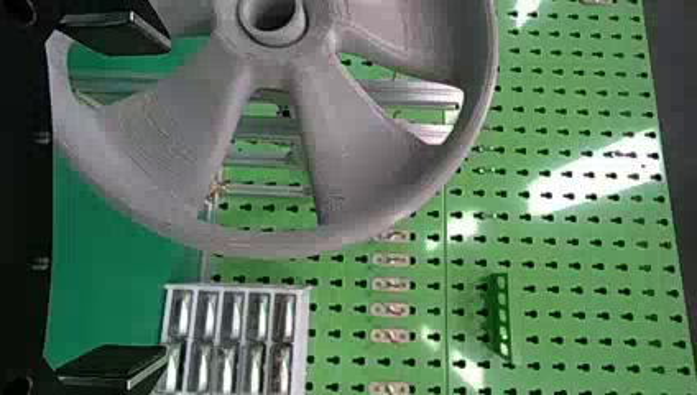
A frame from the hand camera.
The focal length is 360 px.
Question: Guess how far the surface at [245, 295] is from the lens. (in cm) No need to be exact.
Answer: 57 centimeters.

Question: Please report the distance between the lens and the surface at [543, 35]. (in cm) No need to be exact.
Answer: 84 centimeters.

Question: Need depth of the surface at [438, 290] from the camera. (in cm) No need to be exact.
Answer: 72 centimeters.

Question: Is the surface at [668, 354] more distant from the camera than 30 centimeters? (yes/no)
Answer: Yes.

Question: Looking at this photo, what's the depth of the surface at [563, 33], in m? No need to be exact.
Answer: 0.84 meters.

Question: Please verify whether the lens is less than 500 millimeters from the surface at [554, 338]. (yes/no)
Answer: No.

